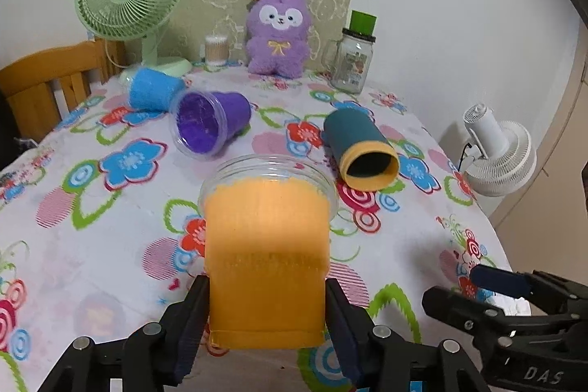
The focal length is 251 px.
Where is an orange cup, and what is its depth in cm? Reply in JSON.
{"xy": [267, 258], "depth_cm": 9.8}
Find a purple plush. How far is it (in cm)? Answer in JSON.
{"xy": [278, 38], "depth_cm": 42.4}
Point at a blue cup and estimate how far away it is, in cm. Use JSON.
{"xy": [153, 89], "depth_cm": 30.3}
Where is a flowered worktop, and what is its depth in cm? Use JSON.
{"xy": [79, 233], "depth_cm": 19.0}
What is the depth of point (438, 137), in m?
0.687
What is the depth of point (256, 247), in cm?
9.9
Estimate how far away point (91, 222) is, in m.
0.200
